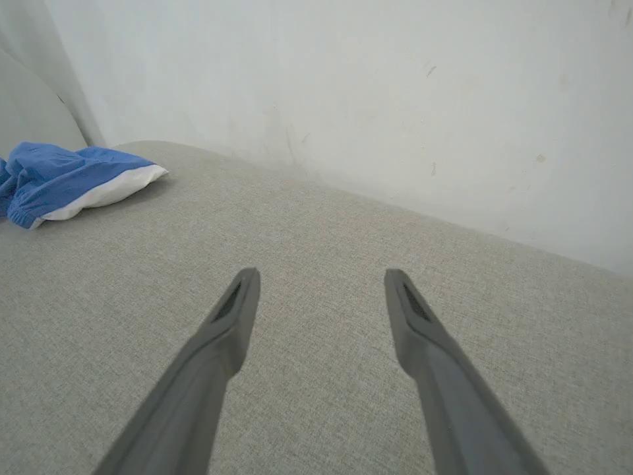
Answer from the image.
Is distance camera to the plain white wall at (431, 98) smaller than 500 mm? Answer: yes
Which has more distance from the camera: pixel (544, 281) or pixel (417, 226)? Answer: pixel (417, 226)
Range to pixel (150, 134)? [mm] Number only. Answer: 848
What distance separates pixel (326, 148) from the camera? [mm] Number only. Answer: 558
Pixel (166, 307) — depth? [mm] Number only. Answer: 251
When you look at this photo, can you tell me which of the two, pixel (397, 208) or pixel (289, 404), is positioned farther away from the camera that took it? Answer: pixel (397, 208)
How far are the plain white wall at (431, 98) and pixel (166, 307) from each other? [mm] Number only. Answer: 393
